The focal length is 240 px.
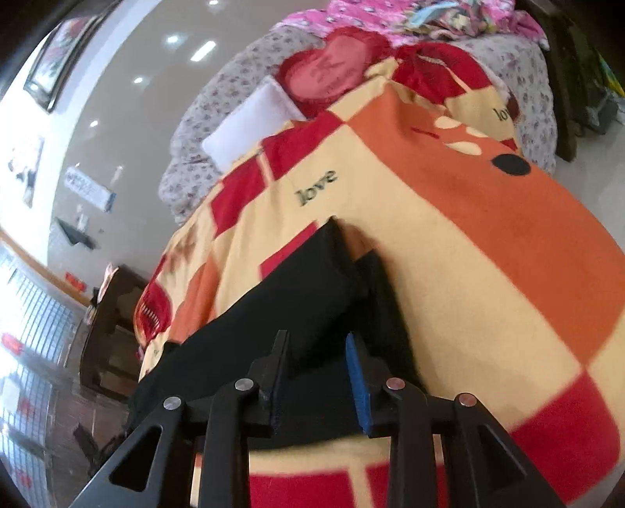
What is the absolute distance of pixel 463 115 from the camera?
0.271 meters

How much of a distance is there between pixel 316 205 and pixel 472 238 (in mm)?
181

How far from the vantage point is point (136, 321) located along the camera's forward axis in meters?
0.725

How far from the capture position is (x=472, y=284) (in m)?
0.111

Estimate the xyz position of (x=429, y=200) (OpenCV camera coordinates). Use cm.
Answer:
(8.3, -5.5, 15.4)

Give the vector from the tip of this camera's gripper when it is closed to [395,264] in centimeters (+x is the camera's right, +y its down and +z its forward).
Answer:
(5.4, -4.5, 2.9)

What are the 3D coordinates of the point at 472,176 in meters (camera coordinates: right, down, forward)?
(0.101, -0.065, 0.121)

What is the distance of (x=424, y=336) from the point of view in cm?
12.1

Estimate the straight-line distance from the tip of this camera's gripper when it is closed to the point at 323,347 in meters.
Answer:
0.020

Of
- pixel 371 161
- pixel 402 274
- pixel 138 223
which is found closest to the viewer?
pixel 402 274

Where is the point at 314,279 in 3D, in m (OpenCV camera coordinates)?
(0.000, 0.001, 0.166)

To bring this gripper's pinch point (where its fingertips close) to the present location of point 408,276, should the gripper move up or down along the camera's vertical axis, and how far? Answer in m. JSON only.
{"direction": "up", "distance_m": 0.037}

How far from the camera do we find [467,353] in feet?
0.322

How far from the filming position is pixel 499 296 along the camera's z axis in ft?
0.314

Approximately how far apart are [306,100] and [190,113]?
55.7 cm

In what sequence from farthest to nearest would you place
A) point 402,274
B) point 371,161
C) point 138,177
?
1. point 138,177
2. point 371,161
3. point 402,274

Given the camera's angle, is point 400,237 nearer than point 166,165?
Yes

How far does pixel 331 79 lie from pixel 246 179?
0.586 metres

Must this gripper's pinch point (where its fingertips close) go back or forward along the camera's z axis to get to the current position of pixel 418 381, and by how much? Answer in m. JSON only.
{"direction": "back", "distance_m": 0.019}

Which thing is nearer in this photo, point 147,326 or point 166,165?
point 147,326

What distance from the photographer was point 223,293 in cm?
30.4

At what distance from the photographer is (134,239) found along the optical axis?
1.456 metres

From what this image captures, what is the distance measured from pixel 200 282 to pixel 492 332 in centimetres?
38.2

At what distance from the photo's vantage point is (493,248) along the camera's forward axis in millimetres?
106

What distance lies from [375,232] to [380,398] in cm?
13.9

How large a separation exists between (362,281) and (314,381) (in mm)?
70

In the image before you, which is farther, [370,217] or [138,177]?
[138,177]
